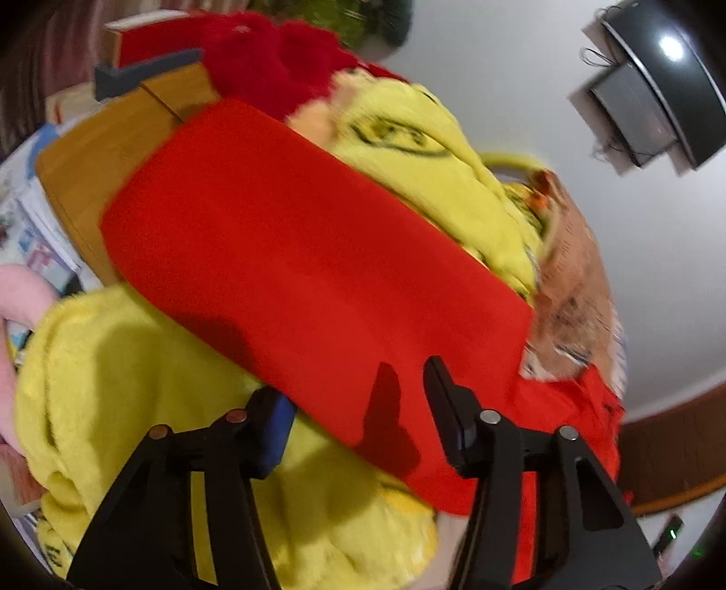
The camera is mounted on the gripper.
### Compared with the surface at (579, 183), is the surface at (344, 68) closer to the camera? Yes or no?
yes

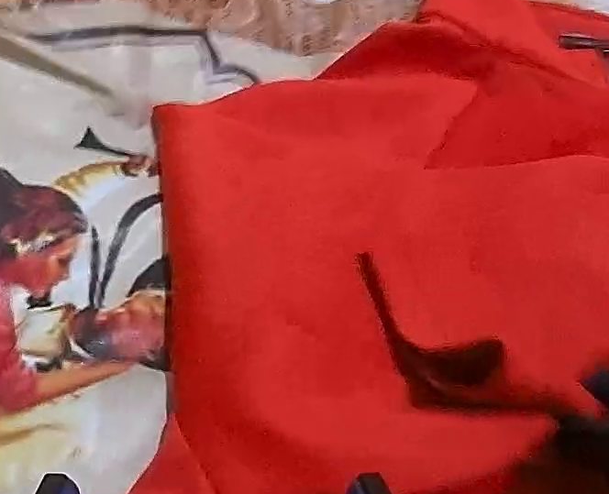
### Compared with the surface at (379, 16), is the large red jacket seen at (443, 268) closer to the camera? Yes or no?
yes

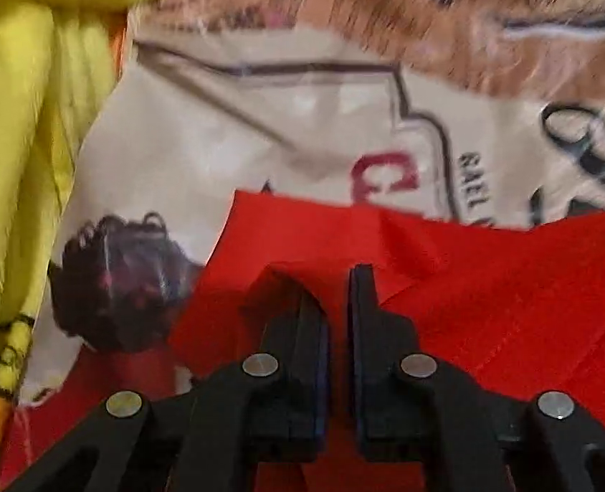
### Compared with the surface at (238, 26), is the surface at (224, 412) closer to the camera? Yes or no?
yes

